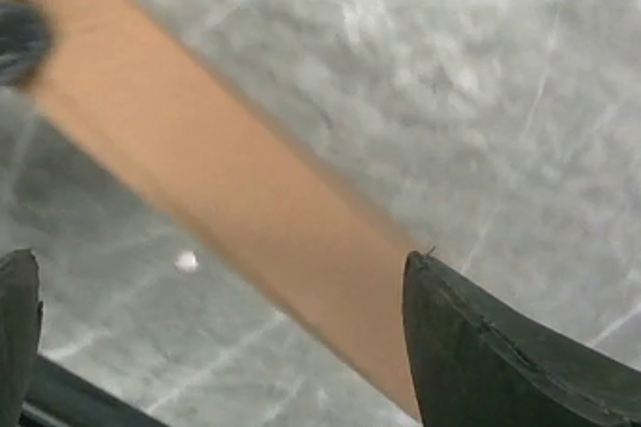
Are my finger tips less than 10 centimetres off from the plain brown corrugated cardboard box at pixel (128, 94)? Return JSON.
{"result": true}
